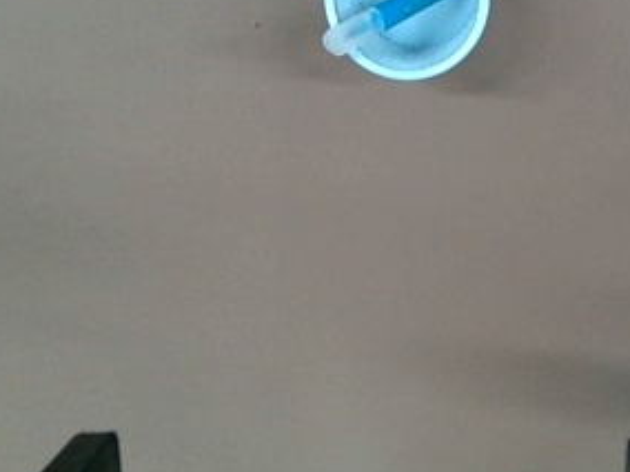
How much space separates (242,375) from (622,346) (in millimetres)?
278

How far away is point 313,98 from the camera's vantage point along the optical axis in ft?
1.912

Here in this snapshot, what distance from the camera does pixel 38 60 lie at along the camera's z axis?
1.995 ft

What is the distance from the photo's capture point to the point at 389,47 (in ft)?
1.737

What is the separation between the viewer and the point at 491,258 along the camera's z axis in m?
0.598

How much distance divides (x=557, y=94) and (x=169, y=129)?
0.267 meters

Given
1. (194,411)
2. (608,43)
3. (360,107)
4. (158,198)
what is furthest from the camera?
(194,411)

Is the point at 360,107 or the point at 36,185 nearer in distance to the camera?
the point at 360,107

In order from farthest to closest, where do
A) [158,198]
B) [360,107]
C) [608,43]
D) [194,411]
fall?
1. [194,411]
2. [158,198]
3. [360,107]
4. [608,43]

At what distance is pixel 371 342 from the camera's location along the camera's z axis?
0.635 metres

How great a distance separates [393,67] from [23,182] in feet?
1.000

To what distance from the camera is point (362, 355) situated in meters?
0.640

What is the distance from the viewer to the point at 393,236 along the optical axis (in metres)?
0.605

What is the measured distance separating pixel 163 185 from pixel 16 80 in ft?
0.400

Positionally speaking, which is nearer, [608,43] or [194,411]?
[608,43]

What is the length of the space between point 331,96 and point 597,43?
0.594 ft

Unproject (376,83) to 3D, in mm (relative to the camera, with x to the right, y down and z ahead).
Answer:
(41, -103, 571)

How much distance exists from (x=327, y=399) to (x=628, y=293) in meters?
0.235

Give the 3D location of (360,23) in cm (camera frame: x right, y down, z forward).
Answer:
(2.5, -11.6, 46.1)

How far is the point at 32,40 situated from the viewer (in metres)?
0.604

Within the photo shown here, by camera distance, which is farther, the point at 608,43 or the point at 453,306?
the point at 453,306

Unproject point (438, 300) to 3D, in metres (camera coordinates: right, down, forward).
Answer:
(0.089, 0.046, 0.616)

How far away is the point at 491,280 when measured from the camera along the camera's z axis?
0.603 meters
